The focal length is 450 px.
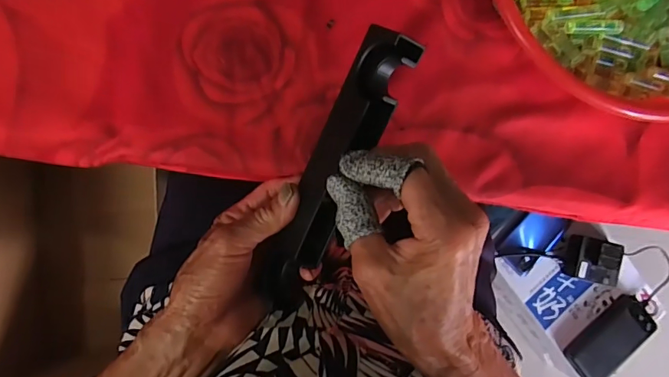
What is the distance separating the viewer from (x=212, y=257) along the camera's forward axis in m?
0.283

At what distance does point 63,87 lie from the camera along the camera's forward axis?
0.298 meters

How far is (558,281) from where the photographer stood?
0.768m

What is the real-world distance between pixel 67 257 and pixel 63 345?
141mm

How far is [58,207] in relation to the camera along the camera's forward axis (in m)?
0.752

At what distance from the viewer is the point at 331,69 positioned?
31.3cm

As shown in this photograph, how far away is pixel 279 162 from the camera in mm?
306

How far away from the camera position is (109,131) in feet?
0.977

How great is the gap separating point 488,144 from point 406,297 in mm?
148

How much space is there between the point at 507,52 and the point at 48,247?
75.5cm

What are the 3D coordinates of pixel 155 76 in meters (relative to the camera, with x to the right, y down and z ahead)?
(-0.119, -0.074, 0.295)

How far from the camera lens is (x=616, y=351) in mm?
732

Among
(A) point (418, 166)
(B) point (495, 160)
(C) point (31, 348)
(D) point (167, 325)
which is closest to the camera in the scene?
(A) point (418, 166)

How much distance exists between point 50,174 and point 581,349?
3.038 ft

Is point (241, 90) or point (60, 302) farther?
point (60, 302)

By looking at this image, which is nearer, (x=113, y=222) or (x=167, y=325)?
(x=167, y=325)

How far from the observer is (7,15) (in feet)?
0.964

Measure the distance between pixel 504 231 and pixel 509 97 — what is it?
44.5 cm

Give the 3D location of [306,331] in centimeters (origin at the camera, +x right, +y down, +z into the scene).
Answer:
(-1.8, 9.3, 29.3)

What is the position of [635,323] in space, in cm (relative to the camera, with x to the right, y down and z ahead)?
(49.9, 22.4, 75.4)

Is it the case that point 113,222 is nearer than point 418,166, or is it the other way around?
point 418,166

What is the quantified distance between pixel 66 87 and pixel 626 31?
1.319ft

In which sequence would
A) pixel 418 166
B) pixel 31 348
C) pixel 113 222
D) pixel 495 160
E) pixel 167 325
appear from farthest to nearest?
pixel 113 222
pixel 31 348
pixel 495 160
pixel 167 325
pixel 418 166
